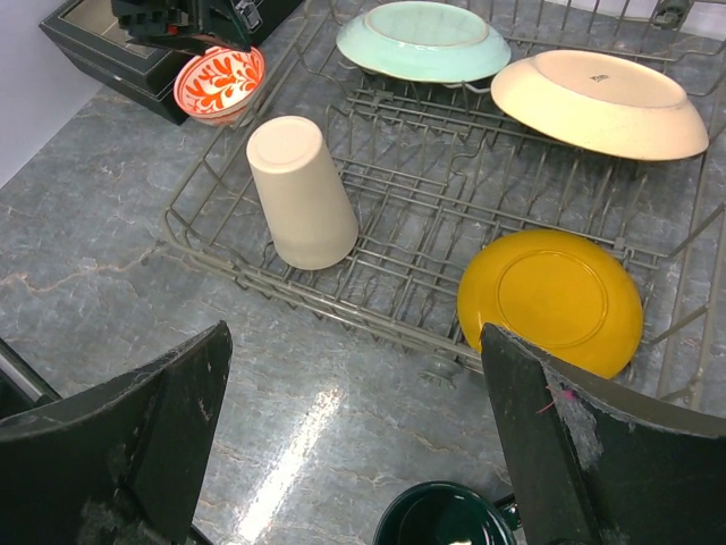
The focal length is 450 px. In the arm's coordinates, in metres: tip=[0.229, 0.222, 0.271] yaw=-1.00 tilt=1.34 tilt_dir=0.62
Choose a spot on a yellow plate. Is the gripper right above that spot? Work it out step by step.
Yellow plate: pixel (546, 284)
Where the gripper would land: (416, 431)
Offset right in the picture ≈ 0.120 m
Offset up in the picture ≈ 0.111 m
Picture right, in the arm's axes = (cos(yaw), sin(yaw)) = (cos(-1.00), sin(-1.00)) = (0.540, -0.841)
Picture up, in the arm's axes = (-sin(yaw), cos(yaw)) = (0.841, 0.540)
Move = offset right × picture right + offset up × picture up = 0.120 × (0.540, -0.841) + 0.111 × (0.841, 0.540) = (0.158, -0.041) m
New position = tip + move = (0.229, 0.222) + (0.158, -0.041) = (0.387, 0.181) m
Distance to move = √(0.158² + (-0.041)²) = 0.163 m
Lined up (within 0.02 m)? 0.163 ≥ 0.02, so no
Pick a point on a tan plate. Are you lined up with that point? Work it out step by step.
Tan plate: pixel (601, 102)
Where the gripper would land: (416, 431)
Offset right in the picture ≈ 0.174 m
Offset up in the picture ≈ 0.233 m
Picture right, in the arm's axes = (cos(yaw), sin(yaw)) = (cos(-1.00), sin(-1.00)) = (0.540, -0.841)
Picture up, in the arm's axes = (-sin(yaw), cos(yaw)) = (0.841, 0.540)
Move = offset right × picture right + offset up × picture up = 0.174 × (0.540, -0.841) + 0.233 × (0.841, 0.540) = (0.290, -0.021) m
New position = tip + move = (0.229, 0.222) + (0.290, -0.021) = (0.519, 0.201) m
Distance to move = √(0.290² + (-0.021)²) = 0.291 m
Lined up (within 0.02 m)? 0.291 ≥ 0.02, so no
